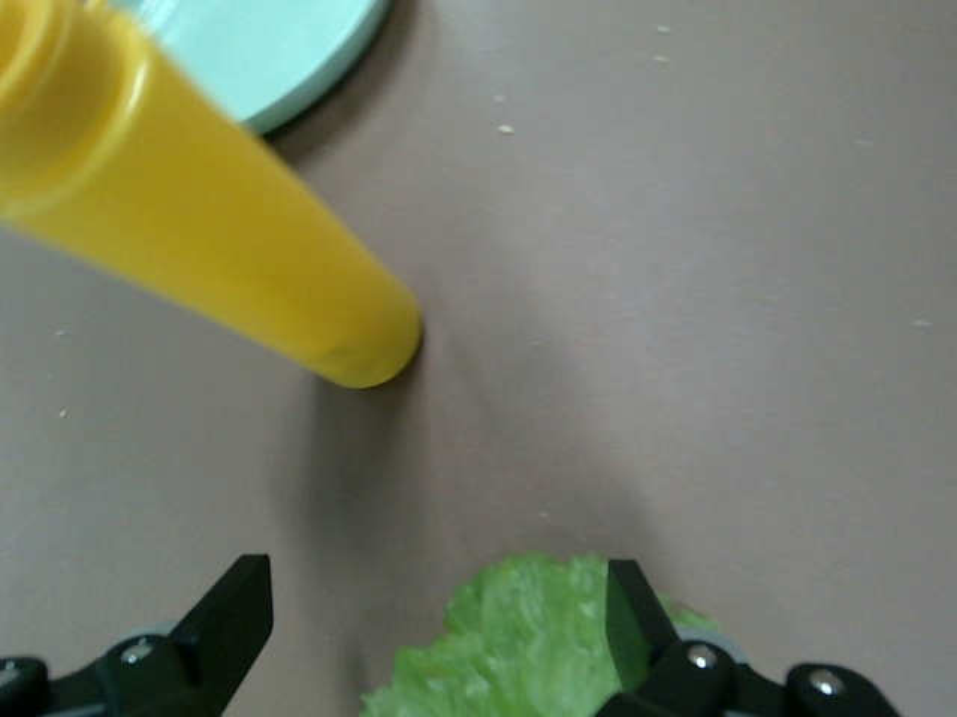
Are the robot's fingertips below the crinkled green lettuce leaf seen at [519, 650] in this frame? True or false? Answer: False.
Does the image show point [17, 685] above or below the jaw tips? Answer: Below.
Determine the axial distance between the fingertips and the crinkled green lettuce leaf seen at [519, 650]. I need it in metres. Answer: Roughly 0.005m.
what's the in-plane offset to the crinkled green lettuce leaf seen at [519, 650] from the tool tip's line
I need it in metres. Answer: Right by 0.022m, then down by 0.028m.
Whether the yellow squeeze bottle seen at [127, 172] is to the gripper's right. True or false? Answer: False.
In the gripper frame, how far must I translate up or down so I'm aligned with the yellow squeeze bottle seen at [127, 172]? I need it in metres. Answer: Up by 0.101m.
